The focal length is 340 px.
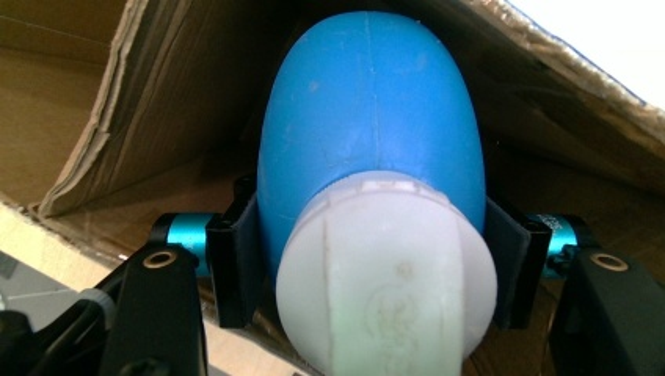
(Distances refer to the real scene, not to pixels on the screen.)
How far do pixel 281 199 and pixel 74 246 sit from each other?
0.178 ft

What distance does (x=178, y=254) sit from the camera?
7.1cm

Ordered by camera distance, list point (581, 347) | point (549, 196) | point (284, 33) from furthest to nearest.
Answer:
1. point (284, 33)
2. point (549, 196)
3. point (581, 347)

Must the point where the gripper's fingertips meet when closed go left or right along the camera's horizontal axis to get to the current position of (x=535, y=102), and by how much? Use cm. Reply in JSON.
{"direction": "right", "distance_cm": 4.9}

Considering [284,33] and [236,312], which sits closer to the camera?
[236,312]

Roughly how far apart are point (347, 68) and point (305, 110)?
1.4 cm

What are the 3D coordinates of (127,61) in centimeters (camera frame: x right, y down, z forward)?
(-4.5, -2.8, 7.5)

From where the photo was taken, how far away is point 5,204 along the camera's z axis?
8.3cm

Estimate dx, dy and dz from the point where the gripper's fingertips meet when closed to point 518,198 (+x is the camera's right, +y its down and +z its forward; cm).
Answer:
(9.0, -0.2, 6.8)

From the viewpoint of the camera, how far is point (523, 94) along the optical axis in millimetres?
99

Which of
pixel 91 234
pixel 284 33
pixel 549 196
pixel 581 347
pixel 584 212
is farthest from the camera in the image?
pixel 284 33

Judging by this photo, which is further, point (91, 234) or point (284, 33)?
point (284, 33)

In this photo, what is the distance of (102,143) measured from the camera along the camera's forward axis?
8.0cm

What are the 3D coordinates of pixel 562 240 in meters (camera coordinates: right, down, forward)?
(0.053, 0.012, 0.078)

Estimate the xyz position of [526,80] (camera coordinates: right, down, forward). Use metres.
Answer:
(0.050, -0.028, 0.087)

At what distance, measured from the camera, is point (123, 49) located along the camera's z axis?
0.073 meters

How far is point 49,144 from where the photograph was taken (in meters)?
0.111

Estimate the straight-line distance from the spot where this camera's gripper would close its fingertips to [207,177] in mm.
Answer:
82

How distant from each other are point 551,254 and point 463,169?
29 mm

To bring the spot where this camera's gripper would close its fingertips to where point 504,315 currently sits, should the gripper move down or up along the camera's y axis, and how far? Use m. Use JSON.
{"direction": "down", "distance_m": 0.023}

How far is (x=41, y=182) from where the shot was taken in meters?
0.094

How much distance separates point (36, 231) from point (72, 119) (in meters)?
0.242

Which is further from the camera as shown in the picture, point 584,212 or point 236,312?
point 584,212

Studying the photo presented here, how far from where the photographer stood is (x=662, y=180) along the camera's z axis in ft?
0.304

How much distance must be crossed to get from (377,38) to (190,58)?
0.061 metres

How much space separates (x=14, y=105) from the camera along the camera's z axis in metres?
0.120
